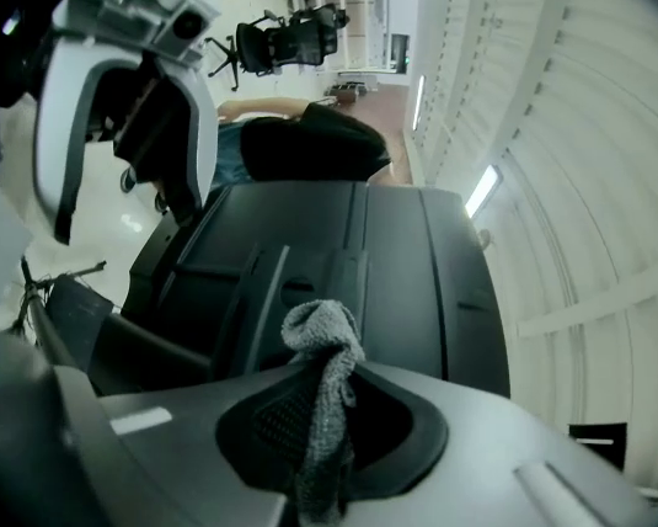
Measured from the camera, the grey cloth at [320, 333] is 9.7 centimetres away.
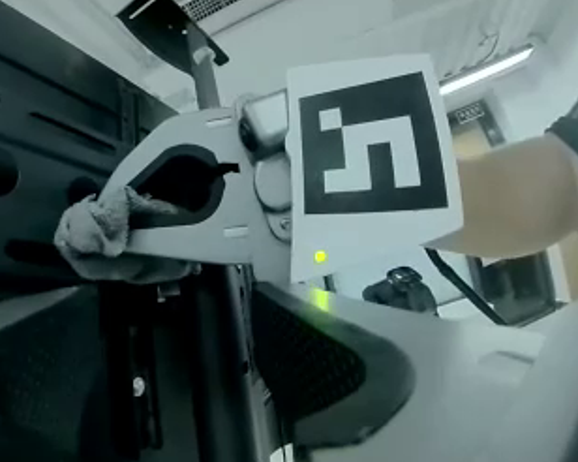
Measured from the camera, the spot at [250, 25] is 131.5 centimetres away.
